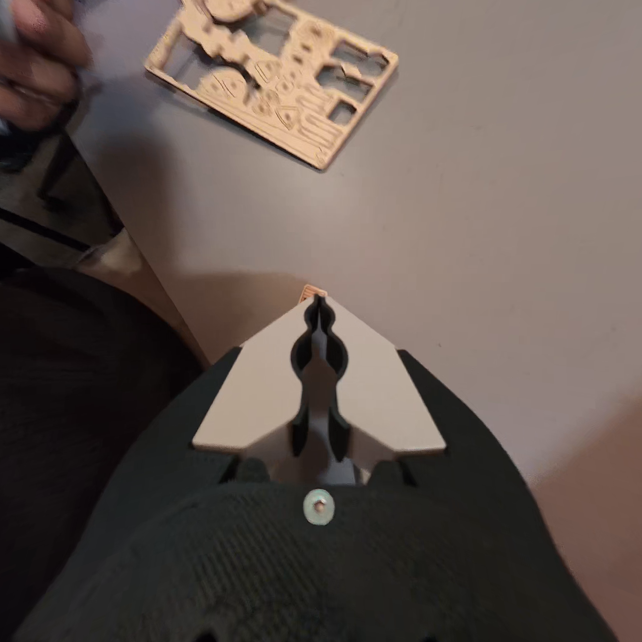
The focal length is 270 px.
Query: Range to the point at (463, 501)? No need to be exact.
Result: I'd say 5 centimetres.
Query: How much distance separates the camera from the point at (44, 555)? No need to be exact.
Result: Looks like 13 centimetres.
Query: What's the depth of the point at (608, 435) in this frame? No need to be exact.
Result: About 13 centimetres from the camera.
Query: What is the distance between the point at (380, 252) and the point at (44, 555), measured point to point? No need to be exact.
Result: About 23 centimetres apart.
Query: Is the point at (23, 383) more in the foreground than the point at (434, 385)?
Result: no
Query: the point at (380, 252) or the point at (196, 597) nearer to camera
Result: Going with the point at (196, 597).
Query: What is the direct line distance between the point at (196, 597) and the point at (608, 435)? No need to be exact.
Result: Just about 18 centimetres.
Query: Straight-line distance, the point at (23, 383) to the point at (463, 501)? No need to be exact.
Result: Around 22 centimetres, point to point.
